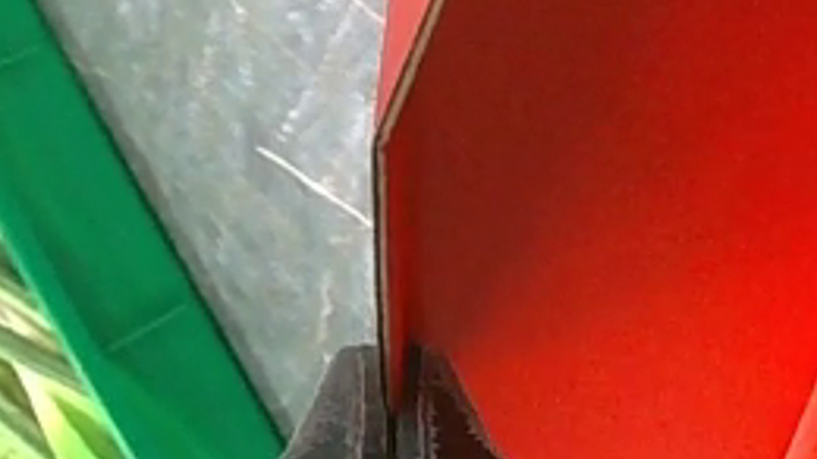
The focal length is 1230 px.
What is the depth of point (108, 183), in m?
0.516
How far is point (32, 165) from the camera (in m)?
0.499
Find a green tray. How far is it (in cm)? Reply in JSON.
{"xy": [83, 234], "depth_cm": 50.5}
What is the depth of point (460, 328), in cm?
14.4
